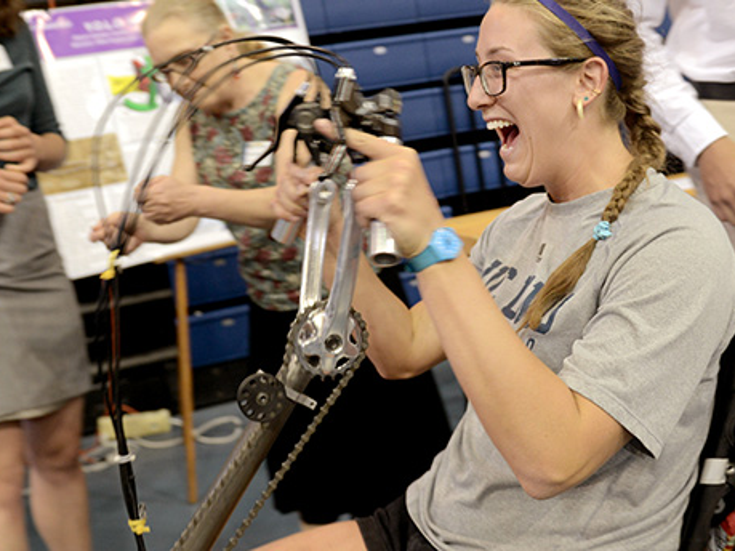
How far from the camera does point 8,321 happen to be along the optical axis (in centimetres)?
202

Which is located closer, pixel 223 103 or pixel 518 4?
pixel 518 4

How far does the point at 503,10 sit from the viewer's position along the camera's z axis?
46.8 inches

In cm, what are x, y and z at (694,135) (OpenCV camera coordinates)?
(57, -25, 166)

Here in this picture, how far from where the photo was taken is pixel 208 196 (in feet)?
6.31

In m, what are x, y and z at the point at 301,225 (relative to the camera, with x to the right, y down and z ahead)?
(-0.08, -0.06, 1.14)

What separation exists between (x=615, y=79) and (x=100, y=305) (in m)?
0.68

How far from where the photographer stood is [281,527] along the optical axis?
2890 mm

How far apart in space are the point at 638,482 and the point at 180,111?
0.67m

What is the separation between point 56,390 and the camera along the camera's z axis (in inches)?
81.7

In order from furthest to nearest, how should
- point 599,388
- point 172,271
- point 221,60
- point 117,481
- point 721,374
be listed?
point 172,271, point 117,481, point 221,60, point 721,374, point 599,388

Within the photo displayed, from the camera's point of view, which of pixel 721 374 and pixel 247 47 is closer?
pixel 721 374

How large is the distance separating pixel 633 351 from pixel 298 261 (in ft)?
3.65

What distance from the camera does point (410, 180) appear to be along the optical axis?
933mm

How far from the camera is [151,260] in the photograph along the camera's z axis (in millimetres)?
3417

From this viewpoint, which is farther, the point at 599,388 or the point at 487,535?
the point at 487,535

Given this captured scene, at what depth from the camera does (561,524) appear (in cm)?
111

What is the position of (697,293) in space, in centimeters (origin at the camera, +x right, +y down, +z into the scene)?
(36, 2, 104)

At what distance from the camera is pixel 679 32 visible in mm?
1852

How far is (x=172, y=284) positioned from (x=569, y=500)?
345cm

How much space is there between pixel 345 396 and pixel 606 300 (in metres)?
1.16

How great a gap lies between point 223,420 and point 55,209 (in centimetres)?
106

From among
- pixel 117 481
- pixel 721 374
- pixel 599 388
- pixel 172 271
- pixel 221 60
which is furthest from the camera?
pixel 172 271
